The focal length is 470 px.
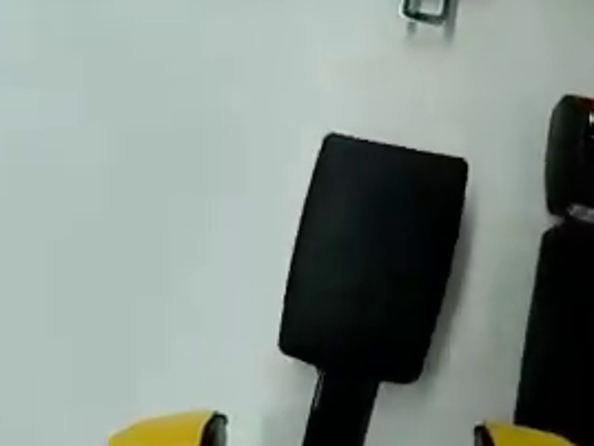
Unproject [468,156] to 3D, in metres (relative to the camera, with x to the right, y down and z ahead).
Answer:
(0.067, -0.026, 0.173)

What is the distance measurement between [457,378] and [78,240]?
0.528 ft

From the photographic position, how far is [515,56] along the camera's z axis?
0.603 feet

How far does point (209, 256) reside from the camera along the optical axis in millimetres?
177

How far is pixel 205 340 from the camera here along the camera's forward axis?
167mm

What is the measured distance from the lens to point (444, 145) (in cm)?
17.6

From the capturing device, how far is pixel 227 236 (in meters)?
0.178

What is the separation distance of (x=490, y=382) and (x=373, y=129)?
10.6 cm

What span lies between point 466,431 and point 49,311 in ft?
0.560

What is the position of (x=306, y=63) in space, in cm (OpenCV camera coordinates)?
(0.4, -7.0, 19.8)

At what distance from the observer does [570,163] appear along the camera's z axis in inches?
5.67

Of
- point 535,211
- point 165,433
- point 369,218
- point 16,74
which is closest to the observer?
point 165,433

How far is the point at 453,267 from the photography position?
0.527 feet

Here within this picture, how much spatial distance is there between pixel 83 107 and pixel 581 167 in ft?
0.725

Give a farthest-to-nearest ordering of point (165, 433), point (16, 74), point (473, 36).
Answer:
point (16, 74)
point (473, 36)
point (165, 433)

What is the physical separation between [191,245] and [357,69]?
0.101 meters

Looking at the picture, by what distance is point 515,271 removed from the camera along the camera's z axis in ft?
0.513

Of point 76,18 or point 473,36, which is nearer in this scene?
point 473,36

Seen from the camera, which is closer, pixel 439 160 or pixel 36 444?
pixel 439 160

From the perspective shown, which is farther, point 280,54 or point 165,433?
point 280,54

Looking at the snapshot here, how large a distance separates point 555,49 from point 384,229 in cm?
13.1

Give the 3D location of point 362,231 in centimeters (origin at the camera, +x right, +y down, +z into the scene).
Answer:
(2.0, 0.3, 14.0)

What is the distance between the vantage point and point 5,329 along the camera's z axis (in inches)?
7.13
